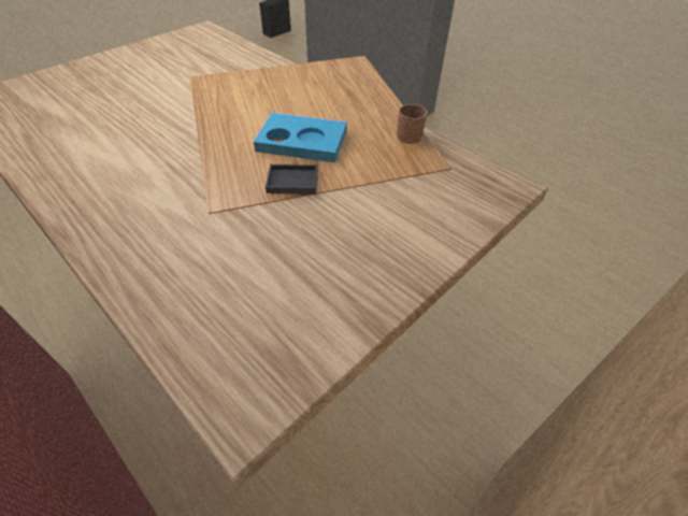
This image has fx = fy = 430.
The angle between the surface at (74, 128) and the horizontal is 0 deg.
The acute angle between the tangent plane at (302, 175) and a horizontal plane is 1 deg.
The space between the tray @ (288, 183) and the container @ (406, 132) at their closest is 145 millimeters.
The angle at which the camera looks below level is 48 deg.
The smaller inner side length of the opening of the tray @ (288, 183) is 46 millimeters.
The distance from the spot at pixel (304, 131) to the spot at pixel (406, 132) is 155 millimeters.
